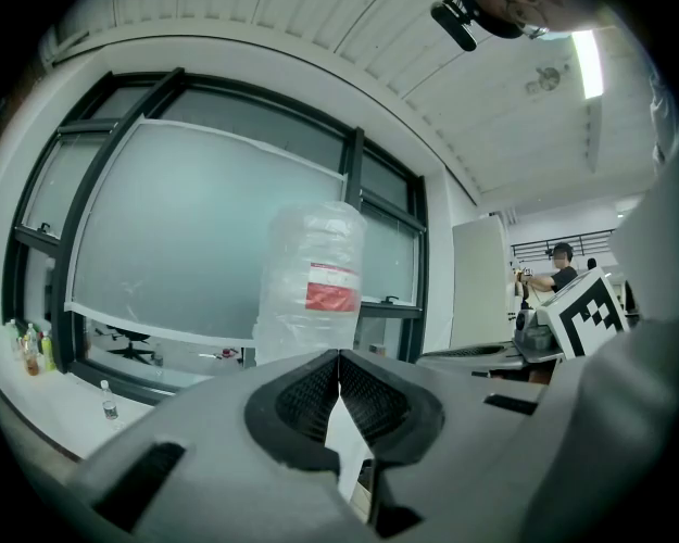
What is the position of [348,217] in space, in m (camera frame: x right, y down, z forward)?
(0.020, -0.124, 0.369)

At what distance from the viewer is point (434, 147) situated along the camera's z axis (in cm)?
133.8

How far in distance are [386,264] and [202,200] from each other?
1301 mm

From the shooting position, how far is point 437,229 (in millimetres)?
1430

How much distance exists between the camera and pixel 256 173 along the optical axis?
83.7 centimetres

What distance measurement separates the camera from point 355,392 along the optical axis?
0.274 ft

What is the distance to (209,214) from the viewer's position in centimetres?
69.7

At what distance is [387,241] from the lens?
1.330 metres

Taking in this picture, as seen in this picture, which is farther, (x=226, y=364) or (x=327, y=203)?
(x=226, y=364)

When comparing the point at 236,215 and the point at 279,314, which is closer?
the point at 279,314

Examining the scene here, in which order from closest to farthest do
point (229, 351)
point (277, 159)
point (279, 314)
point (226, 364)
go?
point (279, 314) < point (277, 159) < point (226, 364) < point (229, 351)

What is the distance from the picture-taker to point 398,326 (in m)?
1.525

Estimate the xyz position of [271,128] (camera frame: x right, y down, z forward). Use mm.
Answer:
(-512, -1081, 953)

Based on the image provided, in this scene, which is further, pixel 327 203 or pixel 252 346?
pixel 252 346

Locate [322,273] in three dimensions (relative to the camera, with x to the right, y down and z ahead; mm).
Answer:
(-36, 3, 334)

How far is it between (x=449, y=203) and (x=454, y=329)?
115.4 cm

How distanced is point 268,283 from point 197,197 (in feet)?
2.628

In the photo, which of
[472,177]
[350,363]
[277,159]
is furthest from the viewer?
[472,177]

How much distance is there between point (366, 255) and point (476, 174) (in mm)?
2134

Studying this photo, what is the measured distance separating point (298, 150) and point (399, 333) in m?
1.828

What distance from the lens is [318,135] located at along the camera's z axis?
3.862 feet

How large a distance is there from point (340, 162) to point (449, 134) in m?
1.306

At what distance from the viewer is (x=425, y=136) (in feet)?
4.112
